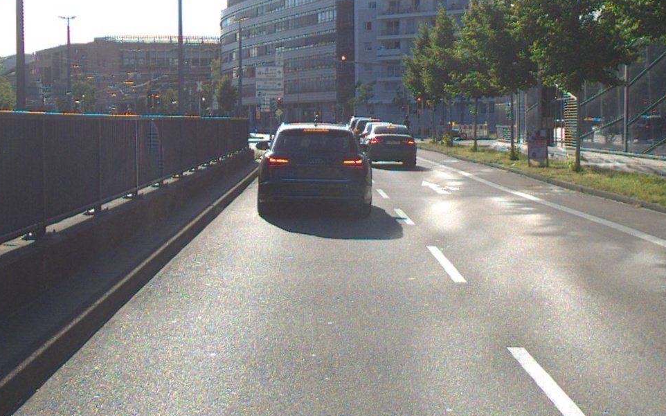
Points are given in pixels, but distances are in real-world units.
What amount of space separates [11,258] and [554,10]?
25447mm

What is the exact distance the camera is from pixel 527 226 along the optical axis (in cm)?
1485

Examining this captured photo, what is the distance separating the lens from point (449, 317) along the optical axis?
27.6 feet

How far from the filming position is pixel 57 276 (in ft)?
29.7

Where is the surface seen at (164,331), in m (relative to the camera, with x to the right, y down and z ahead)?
(-1.14, 0.79, 7.66)

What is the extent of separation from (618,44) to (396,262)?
21572mm

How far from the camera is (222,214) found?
1609cm

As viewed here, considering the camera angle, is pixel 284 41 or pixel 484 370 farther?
pixel 284 41

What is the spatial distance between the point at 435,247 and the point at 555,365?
19.1 feet

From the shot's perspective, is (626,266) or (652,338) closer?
(652,338)

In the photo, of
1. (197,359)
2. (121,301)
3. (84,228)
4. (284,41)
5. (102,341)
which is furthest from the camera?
(284,41)

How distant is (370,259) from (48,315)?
4.73 m

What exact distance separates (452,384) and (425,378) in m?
0.15

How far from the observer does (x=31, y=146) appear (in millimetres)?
9012

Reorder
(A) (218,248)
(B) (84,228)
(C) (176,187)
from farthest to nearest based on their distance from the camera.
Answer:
(C) (176,187) → (A) (218,248) → (B) (84,228)

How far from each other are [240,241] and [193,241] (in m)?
0.54

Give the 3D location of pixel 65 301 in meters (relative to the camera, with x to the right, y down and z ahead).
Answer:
(-1.88, 0.62, 7.91)

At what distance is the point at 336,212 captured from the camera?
54.9 feet

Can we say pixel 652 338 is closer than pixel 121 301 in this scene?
Yes

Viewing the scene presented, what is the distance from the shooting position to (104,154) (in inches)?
476

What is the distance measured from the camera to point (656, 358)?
7.06 meters

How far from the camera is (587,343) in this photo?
24.8 ft

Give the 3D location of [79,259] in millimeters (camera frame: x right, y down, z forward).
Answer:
(-2242, 433, 9934)
